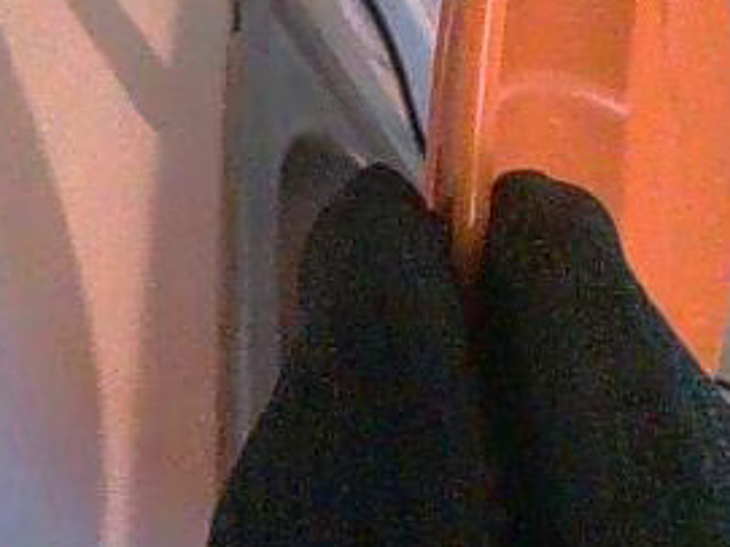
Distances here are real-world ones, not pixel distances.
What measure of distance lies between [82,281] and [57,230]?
0.012 metres

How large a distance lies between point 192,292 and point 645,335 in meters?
0.210

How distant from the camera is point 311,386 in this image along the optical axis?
0.231ft

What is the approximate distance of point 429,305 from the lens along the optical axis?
0.241 feet

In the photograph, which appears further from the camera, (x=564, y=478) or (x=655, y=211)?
(x=655, y=211)

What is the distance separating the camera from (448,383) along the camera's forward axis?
69 mm

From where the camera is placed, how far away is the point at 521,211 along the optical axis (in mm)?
86

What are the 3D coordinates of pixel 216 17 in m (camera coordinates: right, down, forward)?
(-0.050, -0.085, 0.360)

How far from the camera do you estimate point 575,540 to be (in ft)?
0.209

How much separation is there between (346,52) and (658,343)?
439mm

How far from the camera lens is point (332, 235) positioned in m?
0.081

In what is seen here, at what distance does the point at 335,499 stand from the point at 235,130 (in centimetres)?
27.5

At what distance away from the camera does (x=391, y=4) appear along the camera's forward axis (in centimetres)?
53.6

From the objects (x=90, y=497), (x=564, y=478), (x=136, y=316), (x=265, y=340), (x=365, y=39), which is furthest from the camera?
(x=365, y=39)

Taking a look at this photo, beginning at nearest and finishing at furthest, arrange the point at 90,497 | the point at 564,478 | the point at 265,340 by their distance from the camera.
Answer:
1. the point at 564,478
2. the point at 90,497
3. the point at 265,340

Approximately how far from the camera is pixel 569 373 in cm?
7.1

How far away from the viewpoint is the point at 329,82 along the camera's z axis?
1.501 feet

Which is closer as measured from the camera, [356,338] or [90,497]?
[356,338]

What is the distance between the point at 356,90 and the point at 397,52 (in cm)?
6.5

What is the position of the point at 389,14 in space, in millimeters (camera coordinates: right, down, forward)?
(12, -129, 538)

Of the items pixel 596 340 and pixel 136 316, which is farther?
pixel 136 316

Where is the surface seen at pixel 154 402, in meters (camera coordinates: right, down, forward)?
(-0.045, 0.027, 0.237)

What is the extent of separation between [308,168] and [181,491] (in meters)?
0.182
